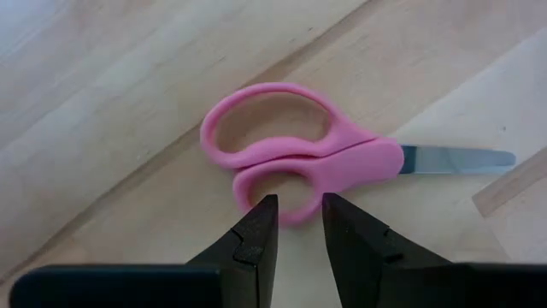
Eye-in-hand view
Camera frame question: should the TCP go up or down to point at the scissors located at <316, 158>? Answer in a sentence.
Shift up.
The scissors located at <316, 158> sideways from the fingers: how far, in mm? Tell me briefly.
6 millimetres to the right, roughly.
